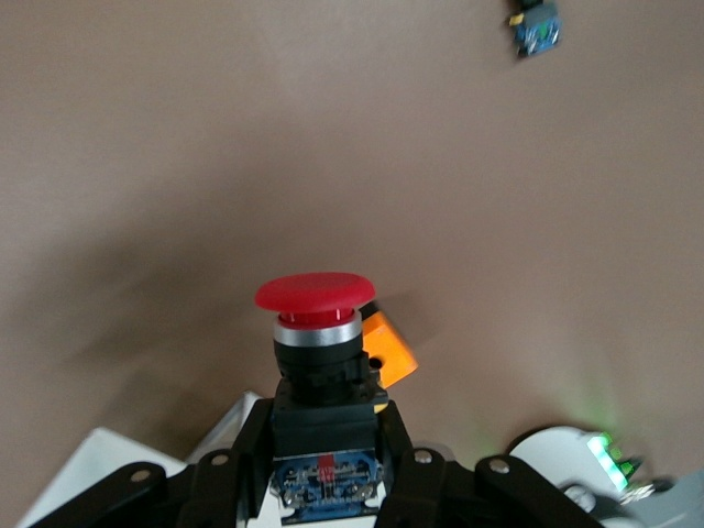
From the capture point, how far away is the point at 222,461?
11.4 cm

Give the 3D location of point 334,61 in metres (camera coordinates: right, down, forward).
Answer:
(-0.019, -0.203, 0.421)

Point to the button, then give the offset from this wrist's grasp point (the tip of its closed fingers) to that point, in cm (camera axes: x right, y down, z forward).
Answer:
[314,295], offset (-0.1, -5.1, -3.5)

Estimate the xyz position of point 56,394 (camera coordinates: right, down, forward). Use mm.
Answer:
(-380, 164, 538)

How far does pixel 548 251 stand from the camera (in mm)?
530

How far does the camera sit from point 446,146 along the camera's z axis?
18.33 inches

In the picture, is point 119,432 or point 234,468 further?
point 119,432

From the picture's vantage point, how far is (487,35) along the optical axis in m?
0.426

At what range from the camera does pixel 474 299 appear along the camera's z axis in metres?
0.548

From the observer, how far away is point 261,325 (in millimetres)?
530

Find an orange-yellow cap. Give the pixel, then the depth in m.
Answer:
[392, 350], 0.493 m

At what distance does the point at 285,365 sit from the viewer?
136 millimetres

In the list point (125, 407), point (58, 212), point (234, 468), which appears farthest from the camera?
point (125, 407)

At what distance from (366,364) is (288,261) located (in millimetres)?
372

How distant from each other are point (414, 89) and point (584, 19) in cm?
18.6

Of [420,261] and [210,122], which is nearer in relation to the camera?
[210,122]

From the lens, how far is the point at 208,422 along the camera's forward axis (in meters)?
0.581

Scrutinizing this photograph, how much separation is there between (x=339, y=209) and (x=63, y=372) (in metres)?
0.401

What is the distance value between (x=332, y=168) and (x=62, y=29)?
11.00 inches
